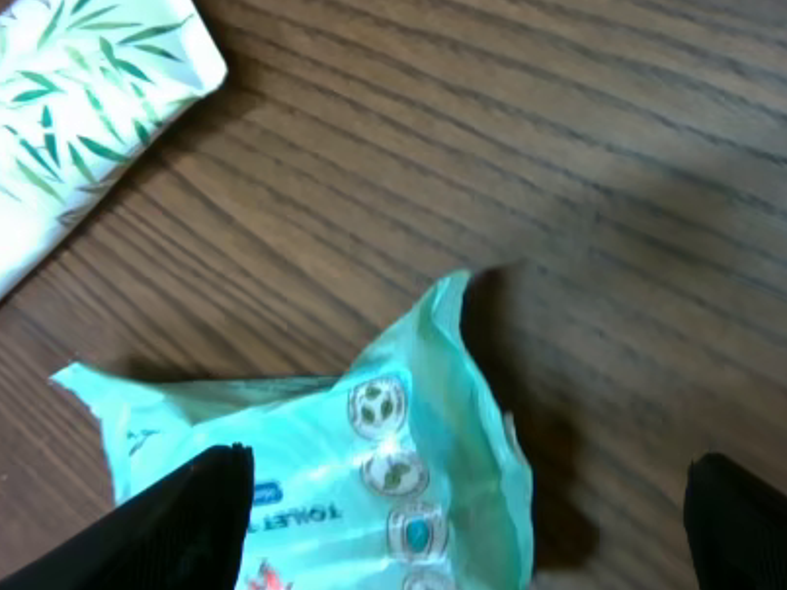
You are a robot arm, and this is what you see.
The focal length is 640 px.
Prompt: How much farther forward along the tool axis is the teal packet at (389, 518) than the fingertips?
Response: 25 millimetres

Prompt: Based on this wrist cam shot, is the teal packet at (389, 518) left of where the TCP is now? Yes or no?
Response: yes

